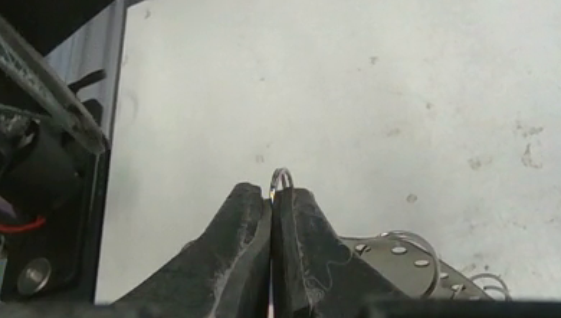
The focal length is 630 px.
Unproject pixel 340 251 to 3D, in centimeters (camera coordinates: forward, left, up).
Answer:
(10.2, -1.0, -1.5)

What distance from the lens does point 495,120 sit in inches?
16.44

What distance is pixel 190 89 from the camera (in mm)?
567

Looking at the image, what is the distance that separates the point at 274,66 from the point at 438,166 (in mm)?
188

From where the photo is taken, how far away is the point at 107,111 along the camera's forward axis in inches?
23.28

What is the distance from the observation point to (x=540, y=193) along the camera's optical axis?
1.226ft

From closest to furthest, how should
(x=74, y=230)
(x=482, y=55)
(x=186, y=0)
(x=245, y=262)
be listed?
(x=245, y=262) → (x=482, y=55) → (x=74, y=230) → (x=186, y=0)

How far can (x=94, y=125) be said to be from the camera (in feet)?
0.54

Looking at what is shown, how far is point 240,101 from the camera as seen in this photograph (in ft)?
1.73

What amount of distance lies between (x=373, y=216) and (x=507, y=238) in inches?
3.34

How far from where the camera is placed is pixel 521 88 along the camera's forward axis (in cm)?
42.4

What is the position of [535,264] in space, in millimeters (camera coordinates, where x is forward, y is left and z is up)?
(350, -142, -58)

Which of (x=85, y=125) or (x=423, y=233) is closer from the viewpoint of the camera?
(x=85, y=125)

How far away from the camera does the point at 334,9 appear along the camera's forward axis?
0.56 m

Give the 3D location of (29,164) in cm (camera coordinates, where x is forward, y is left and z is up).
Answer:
(48.8, 19.6, -0.4)

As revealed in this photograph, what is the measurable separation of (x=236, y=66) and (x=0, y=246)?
25.2 cm

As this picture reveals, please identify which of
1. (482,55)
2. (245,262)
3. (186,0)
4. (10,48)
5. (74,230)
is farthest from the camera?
(186,0)

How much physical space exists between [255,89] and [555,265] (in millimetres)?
279

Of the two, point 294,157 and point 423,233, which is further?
point 294,157

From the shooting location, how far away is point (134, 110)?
0.58m

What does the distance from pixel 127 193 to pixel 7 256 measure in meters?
0.11

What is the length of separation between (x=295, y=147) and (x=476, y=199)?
5.66 inches

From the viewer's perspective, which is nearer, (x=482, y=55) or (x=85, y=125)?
(x=85, y=125)
